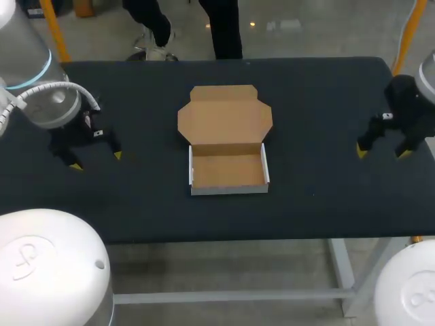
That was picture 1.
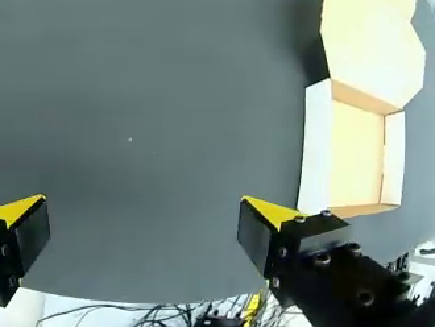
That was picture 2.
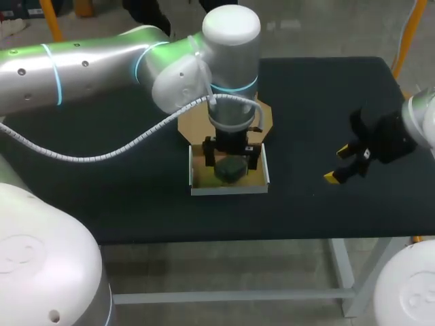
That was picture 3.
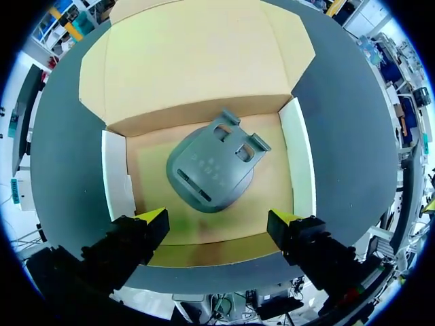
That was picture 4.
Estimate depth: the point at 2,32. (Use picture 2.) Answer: about 172mm
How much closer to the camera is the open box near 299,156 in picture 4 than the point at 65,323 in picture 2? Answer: 675mm
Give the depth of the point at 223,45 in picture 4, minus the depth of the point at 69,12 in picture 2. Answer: -103mm
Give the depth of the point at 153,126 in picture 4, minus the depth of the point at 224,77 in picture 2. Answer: -131mm
